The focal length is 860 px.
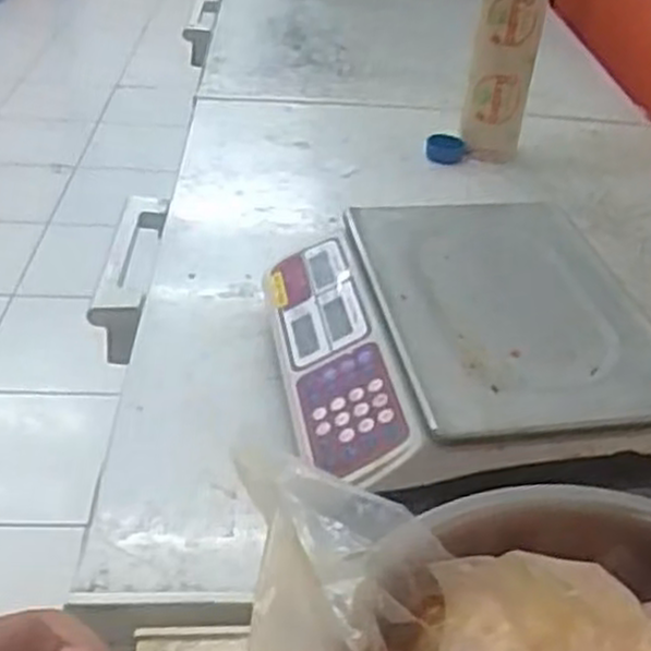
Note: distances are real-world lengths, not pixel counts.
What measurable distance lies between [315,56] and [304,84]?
0.119 metres

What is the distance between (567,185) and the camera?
1.187 meters

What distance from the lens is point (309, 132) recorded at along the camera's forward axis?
126.9 cm

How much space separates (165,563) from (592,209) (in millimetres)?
755

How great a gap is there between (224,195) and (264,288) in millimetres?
237

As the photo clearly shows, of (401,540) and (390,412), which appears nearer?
(401,540)

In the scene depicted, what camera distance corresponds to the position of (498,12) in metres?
1.096

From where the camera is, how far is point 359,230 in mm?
818

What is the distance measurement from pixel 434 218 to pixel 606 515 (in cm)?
38.4

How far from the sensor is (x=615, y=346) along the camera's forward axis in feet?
2.332

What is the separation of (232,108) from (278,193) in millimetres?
296

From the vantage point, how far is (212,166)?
1.185m

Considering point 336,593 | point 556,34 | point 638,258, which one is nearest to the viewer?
point 336,593

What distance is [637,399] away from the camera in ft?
2.160

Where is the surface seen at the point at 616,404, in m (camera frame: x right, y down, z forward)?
(0.223, 0.060, 0.656)

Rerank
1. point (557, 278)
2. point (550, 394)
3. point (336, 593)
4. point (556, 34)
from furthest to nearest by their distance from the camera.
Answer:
point (556, 34) > point (557, 278) > point (550, 394) > point (336, 593)

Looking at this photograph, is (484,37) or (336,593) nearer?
(336,593)

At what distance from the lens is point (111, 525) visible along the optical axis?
0.692 metres

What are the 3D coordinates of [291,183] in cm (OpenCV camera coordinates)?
(-4.4, -18.5, 112.2)

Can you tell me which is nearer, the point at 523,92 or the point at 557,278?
the point at 557,278

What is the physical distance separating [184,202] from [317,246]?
1.005 feet

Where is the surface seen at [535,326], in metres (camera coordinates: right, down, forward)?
(0.176, 0.001, 0.716)

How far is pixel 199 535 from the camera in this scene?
67.3 cm
